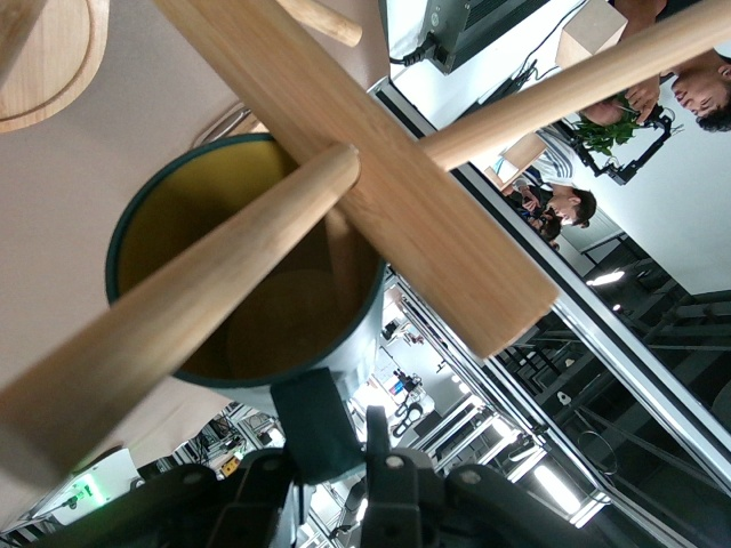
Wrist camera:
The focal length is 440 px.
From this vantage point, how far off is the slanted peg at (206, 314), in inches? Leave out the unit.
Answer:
2.4
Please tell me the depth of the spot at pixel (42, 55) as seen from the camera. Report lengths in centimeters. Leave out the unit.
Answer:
26.1
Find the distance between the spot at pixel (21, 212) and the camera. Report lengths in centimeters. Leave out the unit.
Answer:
34.9
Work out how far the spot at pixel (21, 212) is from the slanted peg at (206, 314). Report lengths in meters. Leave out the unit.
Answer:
0.388
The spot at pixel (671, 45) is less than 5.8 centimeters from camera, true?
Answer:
nope
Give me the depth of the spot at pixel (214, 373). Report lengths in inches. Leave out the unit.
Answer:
5.9
